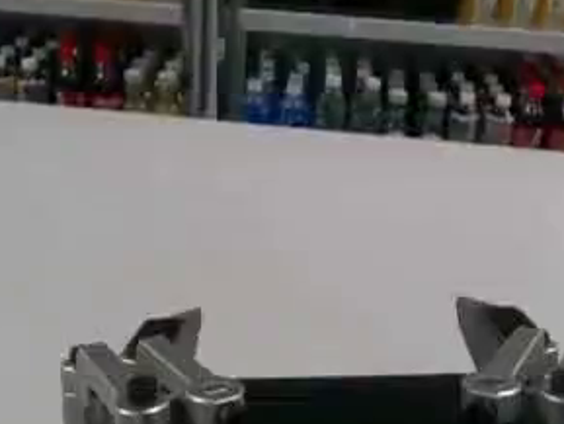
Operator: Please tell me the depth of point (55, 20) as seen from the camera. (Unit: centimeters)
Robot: I'd say 150.1 cm.
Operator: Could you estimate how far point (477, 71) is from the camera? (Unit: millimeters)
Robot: 1441 mm from the camera.
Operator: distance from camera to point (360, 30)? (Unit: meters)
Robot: Roughly 1.247 m from the viewpoint.
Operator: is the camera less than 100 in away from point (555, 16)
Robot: yes
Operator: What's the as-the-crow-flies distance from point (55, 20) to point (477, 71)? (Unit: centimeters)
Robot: About 97.7 cm.
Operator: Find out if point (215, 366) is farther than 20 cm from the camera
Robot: yes
